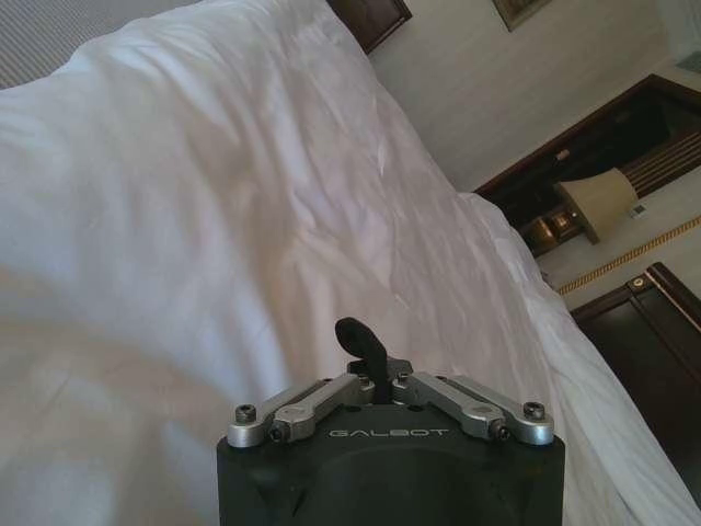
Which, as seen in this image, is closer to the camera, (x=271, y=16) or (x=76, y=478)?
(x=76, y=478)

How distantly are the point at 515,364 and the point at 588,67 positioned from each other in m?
3.40

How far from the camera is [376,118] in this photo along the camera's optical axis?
2.758 feet

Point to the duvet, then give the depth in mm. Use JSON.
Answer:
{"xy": [219, 219], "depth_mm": 244}

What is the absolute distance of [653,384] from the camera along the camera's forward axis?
6.275 ft

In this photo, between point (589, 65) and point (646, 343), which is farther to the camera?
point (589, 65)

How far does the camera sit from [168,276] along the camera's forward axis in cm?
20.1

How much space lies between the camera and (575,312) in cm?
232.8

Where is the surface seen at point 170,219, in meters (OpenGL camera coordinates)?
(-0.091, 0.025, -0.215)

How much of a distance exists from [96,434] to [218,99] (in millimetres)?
268

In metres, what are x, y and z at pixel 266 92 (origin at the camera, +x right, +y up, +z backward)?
(-0.089, 0.183, -0.445)

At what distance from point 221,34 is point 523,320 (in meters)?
0.91

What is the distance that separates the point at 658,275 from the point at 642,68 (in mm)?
2054

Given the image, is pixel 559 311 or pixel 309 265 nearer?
pixel 309 265

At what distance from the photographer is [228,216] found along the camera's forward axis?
25.2cm

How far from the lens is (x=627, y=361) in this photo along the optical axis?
2.05 metres

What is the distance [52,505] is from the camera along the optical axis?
0.401ft

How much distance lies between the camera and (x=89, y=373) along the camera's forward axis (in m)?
0.15
